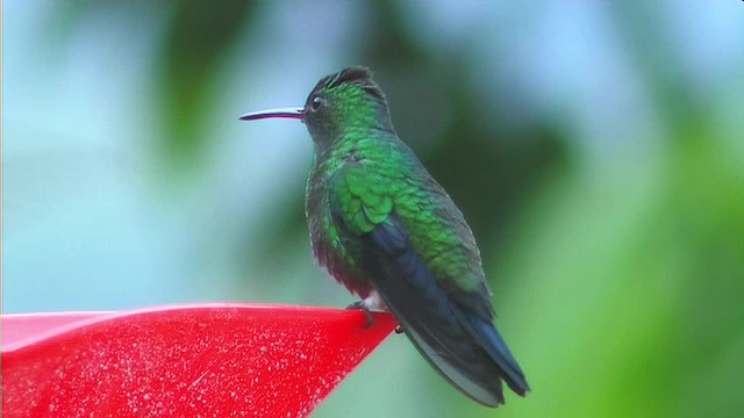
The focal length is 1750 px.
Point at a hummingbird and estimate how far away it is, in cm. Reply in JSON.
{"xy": [398, 236], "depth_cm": 39.2}
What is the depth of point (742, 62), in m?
0.532
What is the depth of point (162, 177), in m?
0.529
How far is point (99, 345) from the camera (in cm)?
27.1
